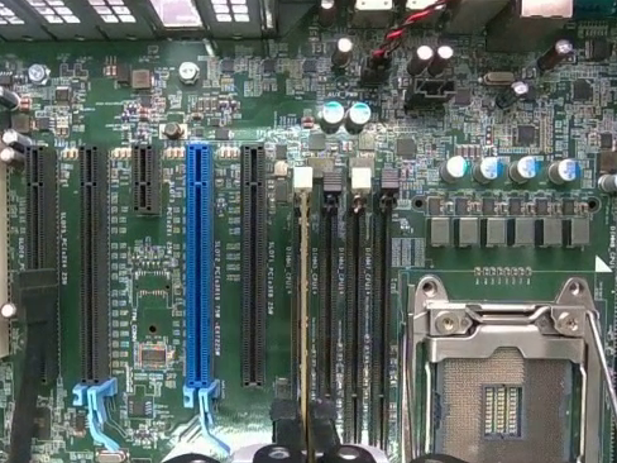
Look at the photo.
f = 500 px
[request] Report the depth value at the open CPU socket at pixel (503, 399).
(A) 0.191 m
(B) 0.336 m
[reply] A
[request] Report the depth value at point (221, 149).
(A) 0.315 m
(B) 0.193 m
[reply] B
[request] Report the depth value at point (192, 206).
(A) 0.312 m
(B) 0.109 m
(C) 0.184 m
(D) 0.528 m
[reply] C
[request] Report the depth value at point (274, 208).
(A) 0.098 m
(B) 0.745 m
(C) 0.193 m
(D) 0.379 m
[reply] C
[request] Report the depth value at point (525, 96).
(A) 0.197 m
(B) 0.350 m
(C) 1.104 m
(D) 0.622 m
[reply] A
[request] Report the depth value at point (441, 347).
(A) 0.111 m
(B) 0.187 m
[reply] B
